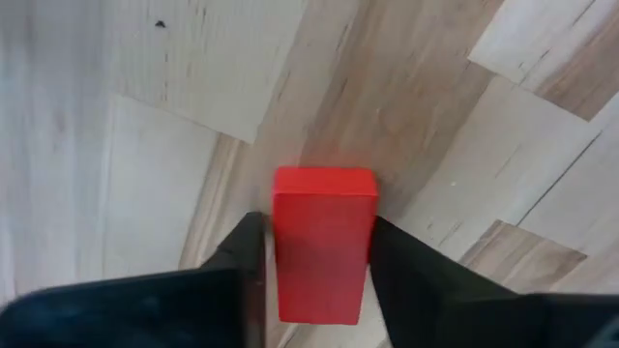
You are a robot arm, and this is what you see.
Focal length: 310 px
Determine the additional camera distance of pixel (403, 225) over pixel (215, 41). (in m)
0.030
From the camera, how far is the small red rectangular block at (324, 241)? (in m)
0.095
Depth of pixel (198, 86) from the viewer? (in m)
0.087
